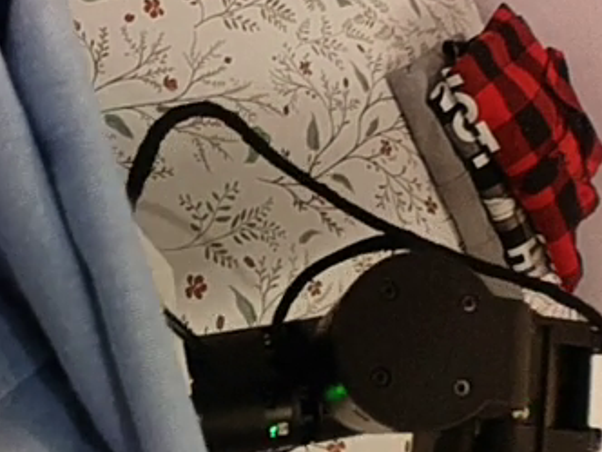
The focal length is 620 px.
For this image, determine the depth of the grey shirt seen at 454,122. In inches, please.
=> About 22.5 inches.
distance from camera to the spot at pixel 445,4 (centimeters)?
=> It's roughly 69.6 centimeters from the lens.
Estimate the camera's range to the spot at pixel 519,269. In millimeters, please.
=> The depth is 610 millimeters.
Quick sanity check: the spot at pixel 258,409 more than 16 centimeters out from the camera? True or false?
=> true
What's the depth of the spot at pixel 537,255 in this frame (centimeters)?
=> Somewhere near 60.7 centimeters.
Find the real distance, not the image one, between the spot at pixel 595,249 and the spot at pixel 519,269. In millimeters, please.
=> It comes to 272 millimeters.
